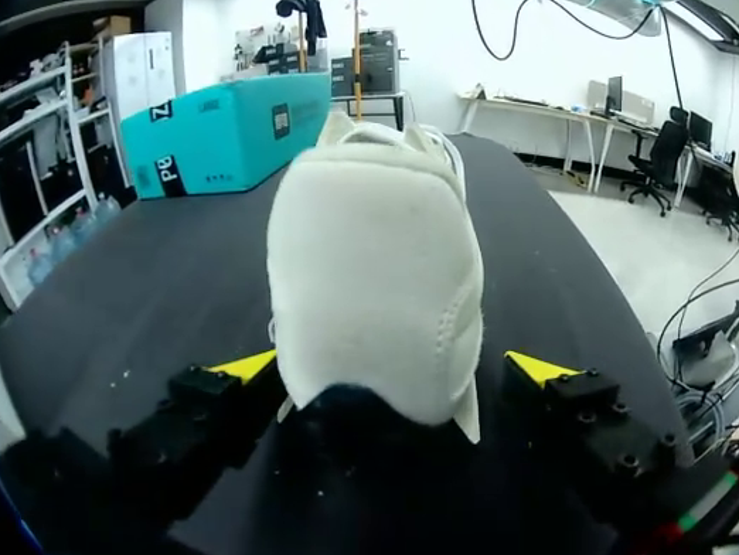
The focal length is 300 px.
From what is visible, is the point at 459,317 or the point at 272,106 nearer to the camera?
the point at 459,317

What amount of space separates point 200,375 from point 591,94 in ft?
11.982

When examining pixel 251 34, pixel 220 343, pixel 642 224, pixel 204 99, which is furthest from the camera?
pixel 251 34

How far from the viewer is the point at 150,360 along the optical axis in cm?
15.7

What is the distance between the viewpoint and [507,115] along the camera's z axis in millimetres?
2497

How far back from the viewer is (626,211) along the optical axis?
6.005 ft

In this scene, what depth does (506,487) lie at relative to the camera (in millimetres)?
95

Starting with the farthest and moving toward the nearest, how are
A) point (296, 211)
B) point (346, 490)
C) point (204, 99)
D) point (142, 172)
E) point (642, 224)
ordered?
point (642, 224), point (142, 172), point (204, 99), point (346, 490), point (296, 211)

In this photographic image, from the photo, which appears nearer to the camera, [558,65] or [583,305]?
[583,305]

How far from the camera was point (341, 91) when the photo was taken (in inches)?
92.97

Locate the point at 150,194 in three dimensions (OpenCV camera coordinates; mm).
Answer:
(-396, -136, 413)

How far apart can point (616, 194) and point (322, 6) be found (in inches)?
137.19

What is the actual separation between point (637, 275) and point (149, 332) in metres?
2.008

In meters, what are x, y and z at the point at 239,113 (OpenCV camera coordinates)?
(-0.173, -0.207, 0.319)

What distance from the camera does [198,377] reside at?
7.1 centimetres

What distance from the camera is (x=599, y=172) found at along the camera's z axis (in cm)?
213.1

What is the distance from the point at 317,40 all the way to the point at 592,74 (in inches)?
112.02

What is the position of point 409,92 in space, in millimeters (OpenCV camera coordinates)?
(378, -1821, 2525)

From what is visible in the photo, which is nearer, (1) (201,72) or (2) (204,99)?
(2) (204,99)

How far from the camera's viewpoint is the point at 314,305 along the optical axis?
71mm

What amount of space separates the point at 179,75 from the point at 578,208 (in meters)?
4.202

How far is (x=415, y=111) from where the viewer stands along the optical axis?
264.3 centimetres

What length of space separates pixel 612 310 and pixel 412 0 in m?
3.168
